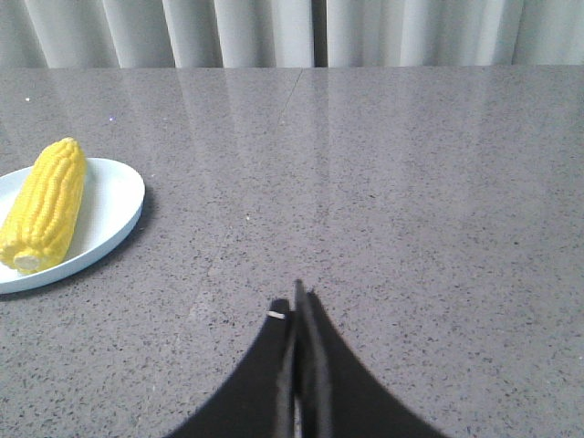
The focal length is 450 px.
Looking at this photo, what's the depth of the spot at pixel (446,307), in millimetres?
Around 309 mm.
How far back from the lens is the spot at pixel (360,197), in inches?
Around 16.6 in.
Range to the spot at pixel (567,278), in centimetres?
Around 32.3 cm.
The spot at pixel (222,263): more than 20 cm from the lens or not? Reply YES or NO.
YES.
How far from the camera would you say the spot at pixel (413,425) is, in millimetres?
Around 63 mm.
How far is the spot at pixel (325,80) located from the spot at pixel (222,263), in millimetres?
Around 413 mm.
